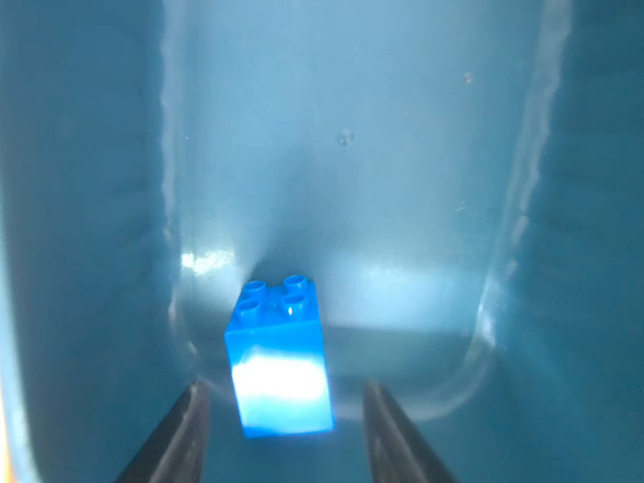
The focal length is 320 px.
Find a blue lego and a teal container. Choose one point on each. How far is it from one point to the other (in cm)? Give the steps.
Blue lego: pixel (273, 335), depth ≈ 10.4 cm
Teal container: pixel (458, 125), depth ≈ 11.7 cm
Offset in the image plane ≈ 9.6 cm
Depth offset = 11.7 - 10.4 = 1.3 cm
Straight-line distance = sqrt(offset in the image plane^2 + depth offset^2) = sqrt(9.6^2 + 1.3^2) = 9.7 cm
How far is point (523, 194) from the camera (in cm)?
11.8
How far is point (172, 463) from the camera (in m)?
0.07
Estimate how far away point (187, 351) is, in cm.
13.7
